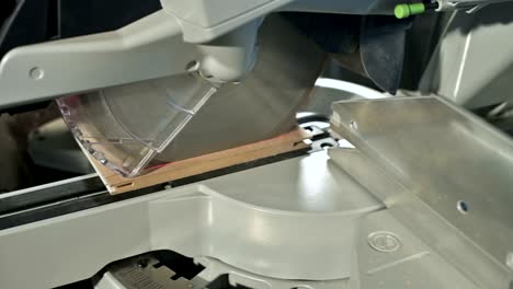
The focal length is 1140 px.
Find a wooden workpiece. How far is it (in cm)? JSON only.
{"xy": [204, 163], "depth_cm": 130.5}
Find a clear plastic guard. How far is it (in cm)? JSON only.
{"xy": [134, 118], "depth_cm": 125.2}
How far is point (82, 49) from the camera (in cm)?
113.2
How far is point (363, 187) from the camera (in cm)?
128.0
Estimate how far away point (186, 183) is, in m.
1.277
